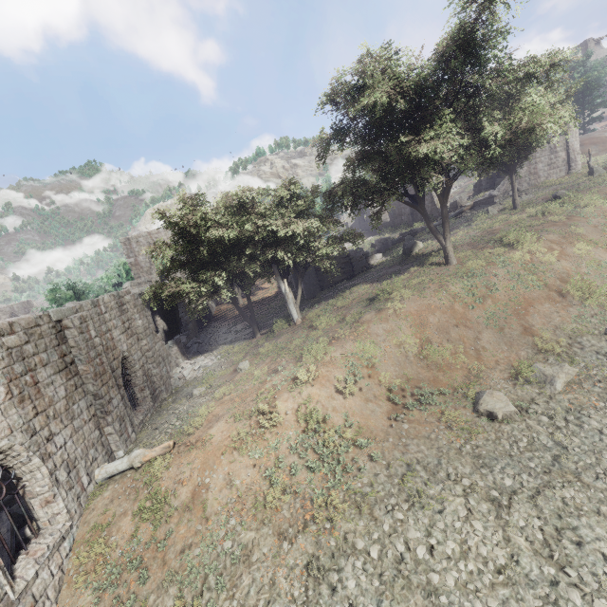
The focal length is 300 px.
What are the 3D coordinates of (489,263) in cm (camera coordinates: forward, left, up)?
(1628, -1000, 216)

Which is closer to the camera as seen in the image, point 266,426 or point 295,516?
point 295,516

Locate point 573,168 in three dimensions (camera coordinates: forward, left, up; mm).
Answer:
(30547, -27158, 13603)

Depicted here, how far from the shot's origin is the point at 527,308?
45.8 feet

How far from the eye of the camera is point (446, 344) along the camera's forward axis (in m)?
13.1

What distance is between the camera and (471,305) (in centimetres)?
1377

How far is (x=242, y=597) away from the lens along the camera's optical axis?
694cm

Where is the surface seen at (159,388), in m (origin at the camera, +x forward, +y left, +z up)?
(17.20, 8.14, -4.81)

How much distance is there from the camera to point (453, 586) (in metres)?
6.48

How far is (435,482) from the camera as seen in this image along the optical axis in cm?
847

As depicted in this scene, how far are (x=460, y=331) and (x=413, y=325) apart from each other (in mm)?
1991

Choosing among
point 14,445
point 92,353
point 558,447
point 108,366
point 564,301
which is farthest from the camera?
point 564,301

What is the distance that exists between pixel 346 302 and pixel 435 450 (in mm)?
10745

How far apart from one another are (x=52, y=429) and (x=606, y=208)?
2940 centimetres

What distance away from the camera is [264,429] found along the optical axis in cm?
1008

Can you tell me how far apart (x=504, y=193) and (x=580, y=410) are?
2636 centimetres

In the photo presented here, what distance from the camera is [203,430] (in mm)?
11055

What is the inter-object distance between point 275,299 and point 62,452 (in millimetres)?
24204

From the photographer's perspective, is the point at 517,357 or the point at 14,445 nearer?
the point at 14,445

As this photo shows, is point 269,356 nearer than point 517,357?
No

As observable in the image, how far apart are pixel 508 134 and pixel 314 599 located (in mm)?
18578

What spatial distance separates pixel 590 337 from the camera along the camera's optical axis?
12281 mm

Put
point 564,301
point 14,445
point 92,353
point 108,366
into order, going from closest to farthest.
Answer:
point 14,445 → point 92,353 → point 108,366 → point 564,301
